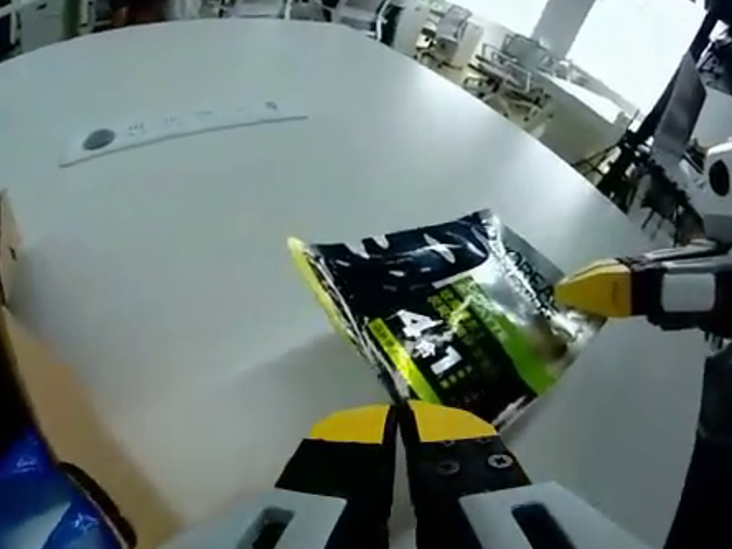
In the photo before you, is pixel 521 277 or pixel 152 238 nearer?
pixel 521 277

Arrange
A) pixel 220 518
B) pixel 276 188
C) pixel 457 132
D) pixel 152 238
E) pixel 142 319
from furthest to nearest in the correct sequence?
pixel 457 132
pixel 276 188
pixel 152 238
pixel 142 319
pixel 220 518

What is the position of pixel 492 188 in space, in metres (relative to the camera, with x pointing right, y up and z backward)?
(0.153, 0.104, -0.399)

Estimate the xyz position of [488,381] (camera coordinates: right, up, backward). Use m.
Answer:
(0.056, -0.051, -0.151)

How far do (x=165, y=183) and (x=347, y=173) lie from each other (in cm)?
17.5

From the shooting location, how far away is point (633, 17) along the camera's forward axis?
249.5 cm

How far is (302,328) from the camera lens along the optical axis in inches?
8.51

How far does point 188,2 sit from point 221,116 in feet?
7.99

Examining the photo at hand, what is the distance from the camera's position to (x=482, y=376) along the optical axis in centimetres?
15.2

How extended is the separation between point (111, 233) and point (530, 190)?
479 millimetres

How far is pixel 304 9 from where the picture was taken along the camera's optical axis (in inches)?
87.64

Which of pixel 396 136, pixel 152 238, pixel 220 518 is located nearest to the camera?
pixel 220 518

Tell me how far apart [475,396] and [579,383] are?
0.16 m

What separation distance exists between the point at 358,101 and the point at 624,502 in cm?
56.2

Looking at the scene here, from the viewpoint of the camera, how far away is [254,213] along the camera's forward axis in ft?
0.88

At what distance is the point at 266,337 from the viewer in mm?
205

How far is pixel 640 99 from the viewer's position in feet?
9.70

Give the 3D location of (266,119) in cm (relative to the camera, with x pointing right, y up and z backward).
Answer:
(-12.0, 17.6, -36.6)

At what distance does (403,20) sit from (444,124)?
352.5 cm

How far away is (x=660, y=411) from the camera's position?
0.751 ft

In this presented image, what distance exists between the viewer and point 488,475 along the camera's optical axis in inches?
2.61

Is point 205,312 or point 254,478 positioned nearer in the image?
point 254,478
